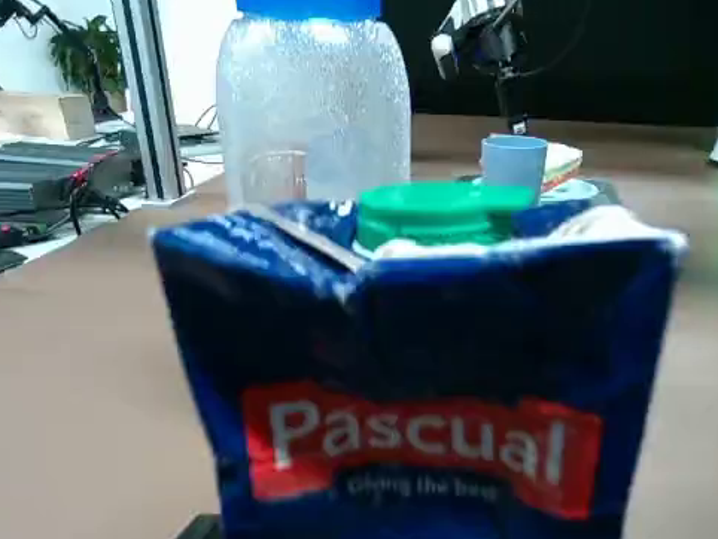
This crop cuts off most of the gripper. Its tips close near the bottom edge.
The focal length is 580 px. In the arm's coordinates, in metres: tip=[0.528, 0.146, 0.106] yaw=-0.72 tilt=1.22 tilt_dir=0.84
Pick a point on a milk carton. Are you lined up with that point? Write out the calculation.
Milk carton: pixel (429, 450)
Spot straight below the gripper: (399, 524)
Gap right in the picture ~ 0.009 m
Gap up in the picture ~ -0.050 m, after correcting for the viewing angle (in raw pixels, the point is above the landing spot)
Picture right, in the arm's axes = (cos(yaw), sin(yaw)) = (cos(-0.72), sin(-0.72)) = (0.752, -0.659)
Picture up, in the arm's axes = (-sin(yaw), cos(yaw)) = (0.659, 0.752)
Move = gap right * picture right + gap up * picture up = 0.009 * (0.752, -0.659) + (-0.050) * (0.659, 0.752) = (-0.026, -0.044) m
Target = tip + move = (0.528, 0.146) + (-0.026, -0.044) = (0.502, 0.102) m
Distance to move = sqrt((-0.026)**2 + (-0.044)**2) = 0.051 m
Lined up (within 0.02 m)? 0.051 >= 0.02, so no
